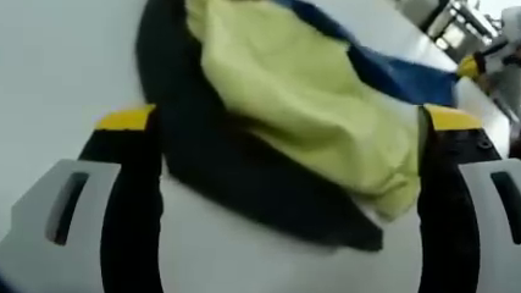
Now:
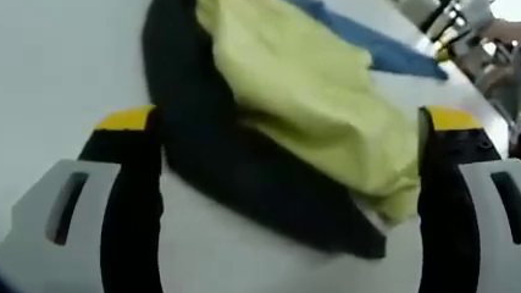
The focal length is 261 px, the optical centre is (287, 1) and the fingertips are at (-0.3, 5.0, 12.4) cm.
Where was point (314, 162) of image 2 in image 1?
[306, 163]
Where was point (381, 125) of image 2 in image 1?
[372, 126]
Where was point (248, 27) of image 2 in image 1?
[236, 32]
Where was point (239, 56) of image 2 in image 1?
[228, 62]
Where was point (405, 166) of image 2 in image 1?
[398, 165]
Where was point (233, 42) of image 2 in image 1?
[222, 47]
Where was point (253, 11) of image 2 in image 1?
[241, 17]
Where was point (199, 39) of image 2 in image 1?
[189, 46]
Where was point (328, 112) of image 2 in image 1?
[318, 115]
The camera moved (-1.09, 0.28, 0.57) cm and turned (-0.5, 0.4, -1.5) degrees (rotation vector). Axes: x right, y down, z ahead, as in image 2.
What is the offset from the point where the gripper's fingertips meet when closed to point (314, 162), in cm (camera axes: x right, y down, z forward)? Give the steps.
Match in image 1: (306, 163)
Lens distortion: too large to triangulate
Estimated depth ≈ 15.6 cm
Right of the camera ≈ 1.9 cm
Down from the camera ≈ 11.2 cm
Offset = (right, down, depth) - fingertips = (1.9, 11.2, 15.6) - (-0.3, 5.0, 12.4) = (2.2, 6.2, 3.2) cm
Between the fingers? no
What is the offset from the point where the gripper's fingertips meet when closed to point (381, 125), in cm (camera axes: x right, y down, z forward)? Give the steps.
Match in image 1: (372, 126)
Lens distortion: too large to triangulate
Estimated depth ≈ 20.5 cm
Right of the camera ≈ 8.5 cm
Down from the camera ≈ 11.1 cm
Offset = (right, down, depth) - fingertips = (8.5, 11.1, 20.5) - (-0.3, 5.0, 12.4) = (8.8, 6.1, 8.1) cm
Between the fingers? no
